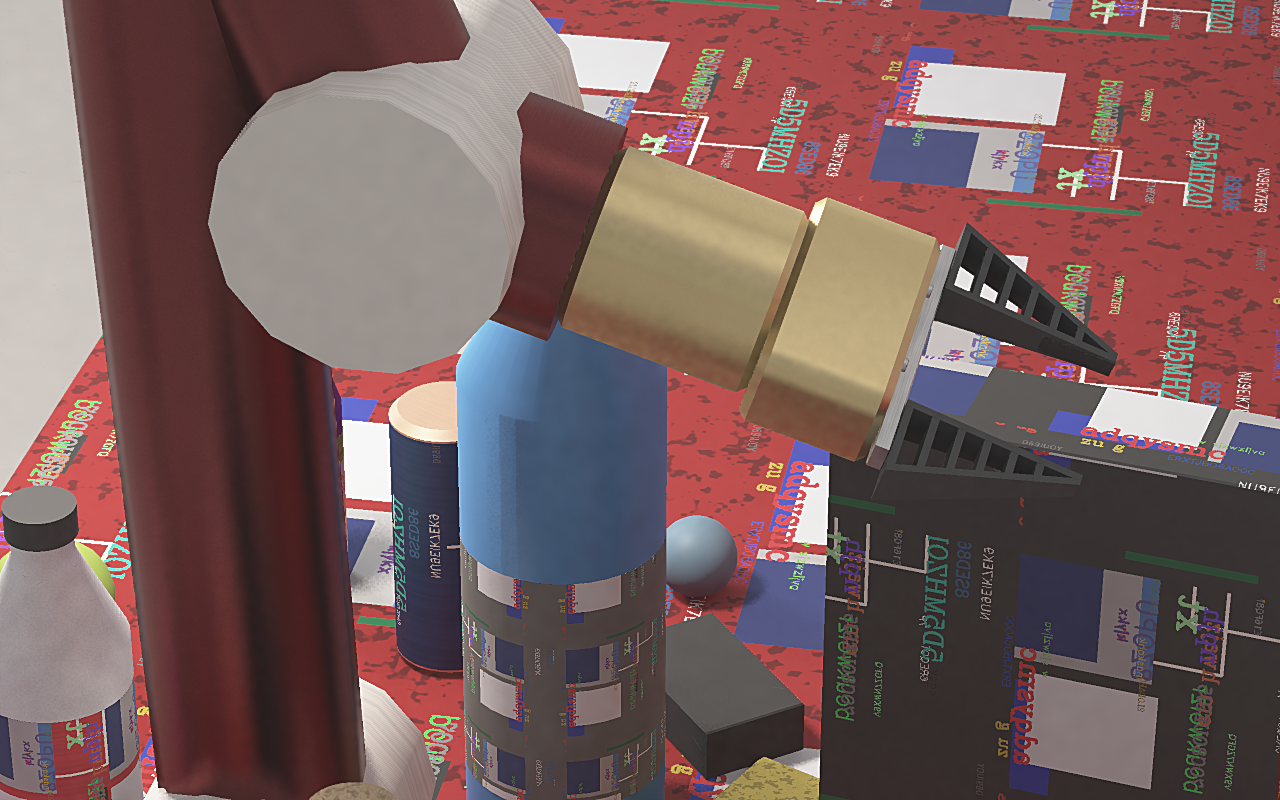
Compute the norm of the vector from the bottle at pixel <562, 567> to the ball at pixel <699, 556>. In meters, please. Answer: around 0.26 metres
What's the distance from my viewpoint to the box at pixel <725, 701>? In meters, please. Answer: around 1.72 metres
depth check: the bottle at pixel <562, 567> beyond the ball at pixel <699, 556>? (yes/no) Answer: no
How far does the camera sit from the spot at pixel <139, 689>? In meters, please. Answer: around 1.78 metres
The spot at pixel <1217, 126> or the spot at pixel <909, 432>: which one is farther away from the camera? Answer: the spot at pixel <1217, 126>
